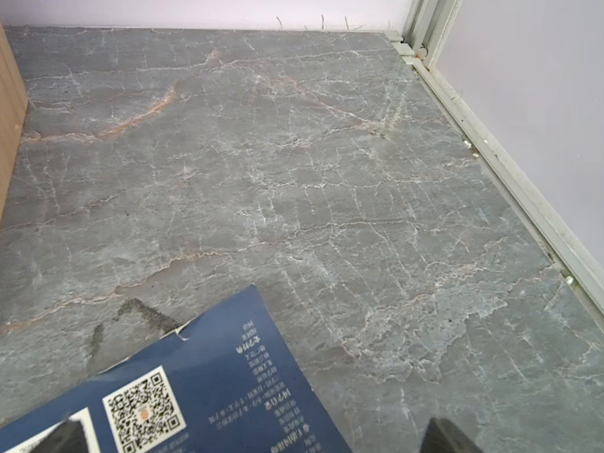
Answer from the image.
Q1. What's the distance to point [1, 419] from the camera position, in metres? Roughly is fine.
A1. 0.14 metres

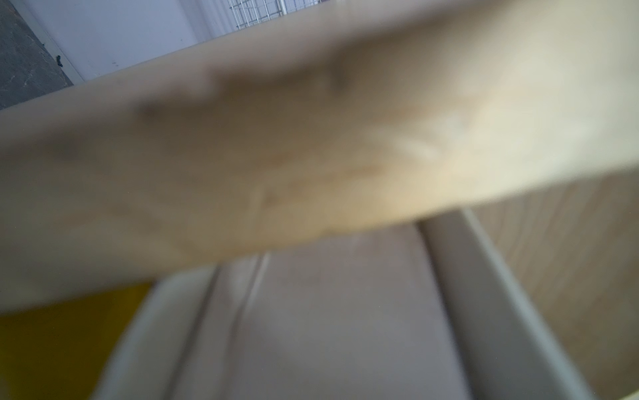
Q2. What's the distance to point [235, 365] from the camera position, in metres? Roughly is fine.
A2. 0.06 metres

